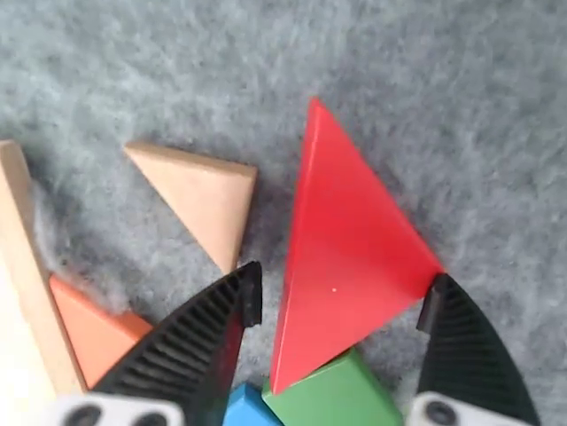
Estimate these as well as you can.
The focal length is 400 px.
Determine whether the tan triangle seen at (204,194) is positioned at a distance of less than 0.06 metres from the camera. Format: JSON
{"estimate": false}

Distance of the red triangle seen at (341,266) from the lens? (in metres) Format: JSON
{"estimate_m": 0.106}

